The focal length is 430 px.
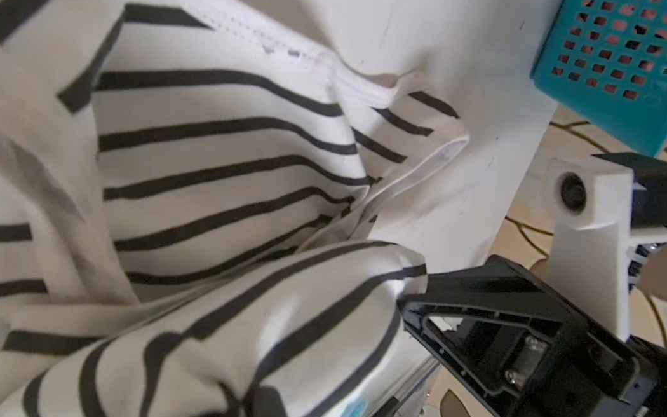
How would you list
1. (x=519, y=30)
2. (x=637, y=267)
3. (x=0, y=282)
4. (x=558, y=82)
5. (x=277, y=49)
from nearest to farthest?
(x=0, y=282)
(x=277, y=49)
(x=637, y=267)
(x=519, y=30)
(x=558, y=82)

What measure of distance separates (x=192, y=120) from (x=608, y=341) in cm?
23.8

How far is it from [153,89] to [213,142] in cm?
3.2

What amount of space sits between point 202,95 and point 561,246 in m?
0.237

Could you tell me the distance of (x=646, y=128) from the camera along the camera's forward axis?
0.368m

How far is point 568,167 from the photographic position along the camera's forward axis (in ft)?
0.843

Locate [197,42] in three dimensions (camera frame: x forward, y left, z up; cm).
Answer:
(11.7, 4.0, 4.6)

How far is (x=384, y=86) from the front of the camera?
22.7 cm

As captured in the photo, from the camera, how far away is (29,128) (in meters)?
0.069

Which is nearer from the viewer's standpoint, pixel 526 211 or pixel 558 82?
pixel 558 82

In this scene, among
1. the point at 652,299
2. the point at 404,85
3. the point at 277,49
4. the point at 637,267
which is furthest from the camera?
the point at 652,299

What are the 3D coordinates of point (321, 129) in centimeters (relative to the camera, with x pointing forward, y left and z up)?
(17.6, 0.7, 3.0)

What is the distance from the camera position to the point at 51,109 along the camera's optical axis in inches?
2.82

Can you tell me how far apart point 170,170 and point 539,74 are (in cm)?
37.7

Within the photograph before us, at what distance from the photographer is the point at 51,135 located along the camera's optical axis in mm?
73

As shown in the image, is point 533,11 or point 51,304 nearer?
point 51,304

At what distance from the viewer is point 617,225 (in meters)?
0.249

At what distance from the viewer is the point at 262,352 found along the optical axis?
0.338ft

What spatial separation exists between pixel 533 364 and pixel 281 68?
203 mm

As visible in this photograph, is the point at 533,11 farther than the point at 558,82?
No

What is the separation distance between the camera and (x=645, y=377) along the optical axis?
0.239 metres

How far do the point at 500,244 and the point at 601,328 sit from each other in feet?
1.562

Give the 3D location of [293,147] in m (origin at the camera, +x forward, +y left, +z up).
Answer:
(0.180, 0.018, 0.024)
